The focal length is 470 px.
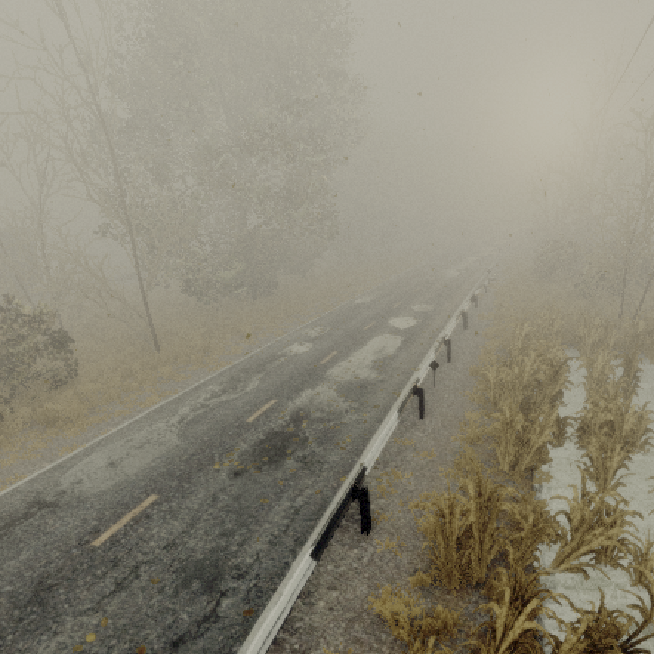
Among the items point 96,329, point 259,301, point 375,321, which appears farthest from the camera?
point 259,301

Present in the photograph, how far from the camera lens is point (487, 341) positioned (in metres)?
19.8

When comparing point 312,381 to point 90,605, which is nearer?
point 90,605

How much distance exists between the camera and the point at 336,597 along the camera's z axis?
7029 mm

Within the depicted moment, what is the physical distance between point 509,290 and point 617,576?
78.9ft

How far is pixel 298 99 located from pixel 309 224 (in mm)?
7032

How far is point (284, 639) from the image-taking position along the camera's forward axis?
6.36 m

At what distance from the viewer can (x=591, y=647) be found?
4.89 meters

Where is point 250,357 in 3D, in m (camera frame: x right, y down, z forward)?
(-2.95, 1.28, 19.37)

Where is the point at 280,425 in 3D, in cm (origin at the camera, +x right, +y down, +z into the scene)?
(-118, 265, 1265)

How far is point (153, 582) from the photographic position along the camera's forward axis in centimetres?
745

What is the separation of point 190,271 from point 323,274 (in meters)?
18.1

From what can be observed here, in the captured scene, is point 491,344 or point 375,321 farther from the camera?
point 375,321

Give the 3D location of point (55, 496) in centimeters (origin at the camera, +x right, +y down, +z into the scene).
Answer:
(-560, 358, 1035)

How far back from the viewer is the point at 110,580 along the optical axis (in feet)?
24.9

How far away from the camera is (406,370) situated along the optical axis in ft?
53.6

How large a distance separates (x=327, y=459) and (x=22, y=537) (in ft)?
19.1

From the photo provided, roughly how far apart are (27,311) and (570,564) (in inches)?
674

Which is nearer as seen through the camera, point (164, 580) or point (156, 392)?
point (164, 580)

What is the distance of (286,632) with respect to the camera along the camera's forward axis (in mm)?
6463

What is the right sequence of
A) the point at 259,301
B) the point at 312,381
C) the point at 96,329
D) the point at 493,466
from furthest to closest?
the point at 259,301, the point at 96,329, the point at 312,381, the point at 493,466
